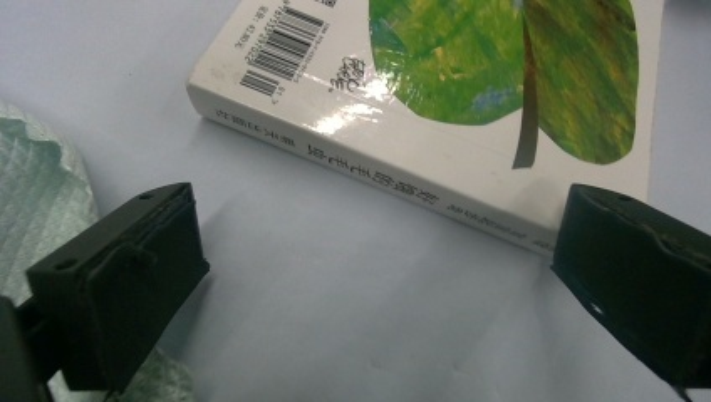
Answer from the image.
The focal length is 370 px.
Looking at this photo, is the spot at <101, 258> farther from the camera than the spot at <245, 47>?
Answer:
no
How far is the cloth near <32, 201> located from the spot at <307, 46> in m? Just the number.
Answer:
0.086
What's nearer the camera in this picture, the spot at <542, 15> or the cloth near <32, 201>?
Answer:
cloth near <32, 201>
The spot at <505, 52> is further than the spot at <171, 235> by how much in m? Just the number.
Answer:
0.039
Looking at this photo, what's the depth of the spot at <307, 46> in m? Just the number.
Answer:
0.104
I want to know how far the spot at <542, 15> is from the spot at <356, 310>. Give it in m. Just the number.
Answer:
0.111
